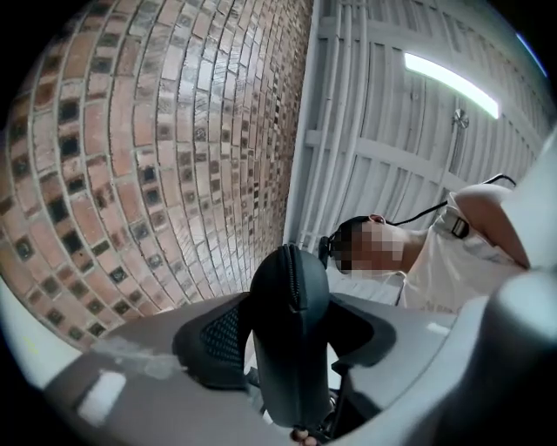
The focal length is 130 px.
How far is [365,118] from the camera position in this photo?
113.7 cm

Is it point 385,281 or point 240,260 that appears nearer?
point 240,260

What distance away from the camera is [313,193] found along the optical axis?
4.563 ft

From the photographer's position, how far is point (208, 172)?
0.42 m

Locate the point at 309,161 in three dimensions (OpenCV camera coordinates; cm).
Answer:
(33.3, -82.0, 153.3)

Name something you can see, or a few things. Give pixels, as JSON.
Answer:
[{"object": "case", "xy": [291, 331]}]

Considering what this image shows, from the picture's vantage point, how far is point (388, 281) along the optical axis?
1869 millimetres

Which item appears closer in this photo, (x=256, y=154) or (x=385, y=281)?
(x=256, y=154)

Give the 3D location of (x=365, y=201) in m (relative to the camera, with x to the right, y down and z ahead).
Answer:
(1.116, -0.344, 1.605)

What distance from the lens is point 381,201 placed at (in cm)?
151.9

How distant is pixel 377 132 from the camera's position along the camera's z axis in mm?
1151

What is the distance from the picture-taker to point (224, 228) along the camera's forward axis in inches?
23.50

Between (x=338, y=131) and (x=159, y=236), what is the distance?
1.47 metres

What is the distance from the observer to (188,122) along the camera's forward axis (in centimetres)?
28.1

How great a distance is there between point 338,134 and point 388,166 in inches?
33.72

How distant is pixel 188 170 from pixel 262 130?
1.566 feet

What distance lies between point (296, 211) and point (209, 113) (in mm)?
1639

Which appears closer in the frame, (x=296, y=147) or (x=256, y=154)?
(x=256, y=154)
